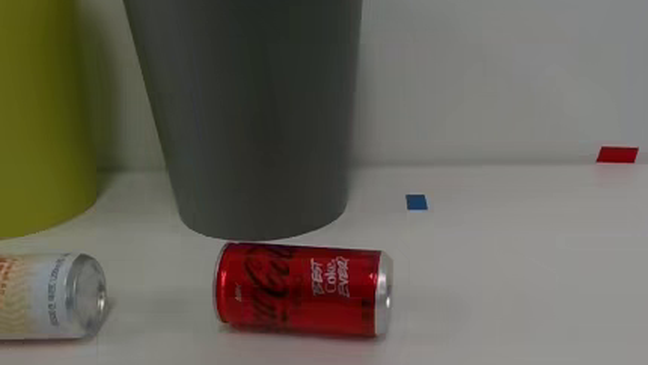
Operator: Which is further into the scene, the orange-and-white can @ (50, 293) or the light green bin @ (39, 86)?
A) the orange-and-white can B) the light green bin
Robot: B
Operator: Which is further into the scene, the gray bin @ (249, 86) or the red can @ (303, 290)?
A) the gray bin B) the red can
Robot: A
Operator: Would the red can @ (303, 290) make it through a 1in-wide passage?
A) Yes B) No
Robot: B
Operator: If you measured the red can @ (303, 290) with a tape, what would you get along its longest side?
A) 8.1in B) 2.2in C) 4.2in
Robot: C
